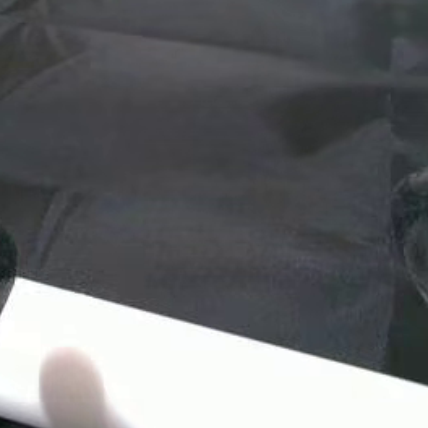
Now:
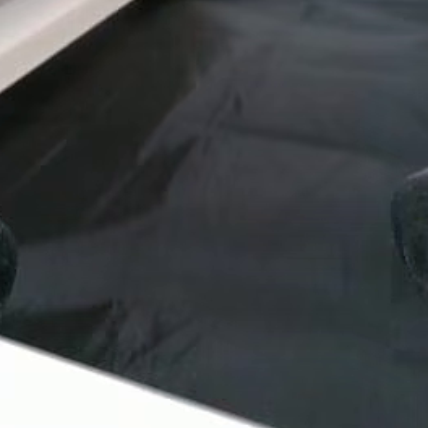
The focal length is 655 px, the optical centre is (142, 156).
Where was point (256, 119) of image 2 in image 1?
[48, 3]
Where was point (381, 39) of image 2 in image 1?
out of view
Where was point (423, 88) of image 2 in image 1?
out of view
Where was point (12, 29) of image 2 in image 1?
out of view
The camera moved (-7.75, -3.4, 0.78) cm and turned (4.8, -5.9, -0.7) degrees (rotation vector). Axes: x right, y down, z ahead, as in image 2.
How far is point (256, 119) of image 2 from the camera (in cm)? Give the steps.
Match in image 1: (48, 3)
Lens distortion: small
With the camera's turn undone = (48, 3) rotated by (-4.8, 5.9, 0.7) degrees = (119, 60)
Shift in x = 119 - 256 = -137 px
Pixels from centre = 119 - 142 = -23 px
Depth = (focal length × move right - pixels from centre × move ahead) / shift = (655 × (-7.75) - (-23) × 0.78) / (-137) = (-5076.25 - (-17.94)) / (-137) = -5058.31 / (-137) = 36.9 cm
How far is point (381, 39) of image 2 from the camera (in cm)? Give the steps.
Match in image 1: out of view, so can't triangulate
Depth ≈ 46.6 cm
